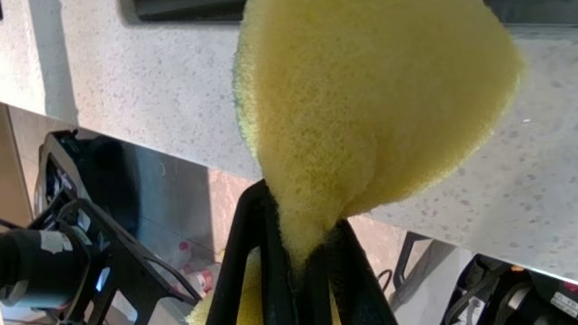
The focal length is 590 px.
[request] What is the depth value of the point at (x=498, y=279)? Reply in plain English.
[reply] From the lens, the point at (x=498, y=279) is about 103.1 cm away.
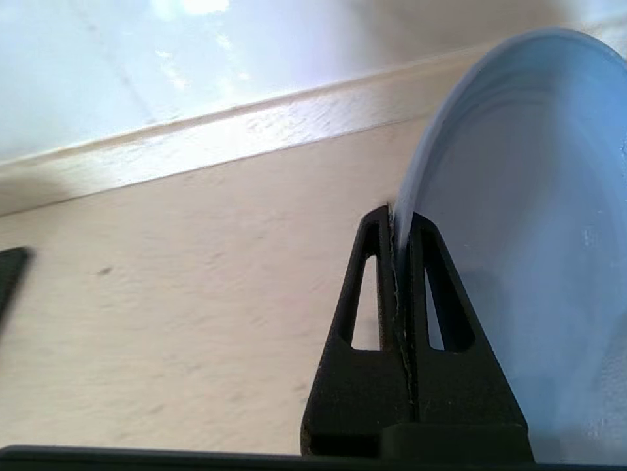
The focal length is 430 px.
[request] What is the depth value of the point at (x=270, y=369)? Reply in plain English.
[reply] From the lens, the point at (x=270, y=369) is about 25.6 cm away.
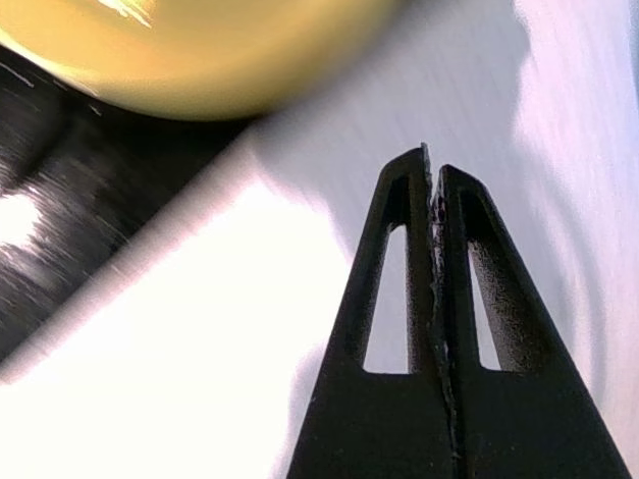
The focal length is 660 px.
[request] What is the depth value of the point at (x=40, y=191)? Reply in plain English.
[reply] From the lens, the point at (x=40, y=191) is about 22.4 cm away.
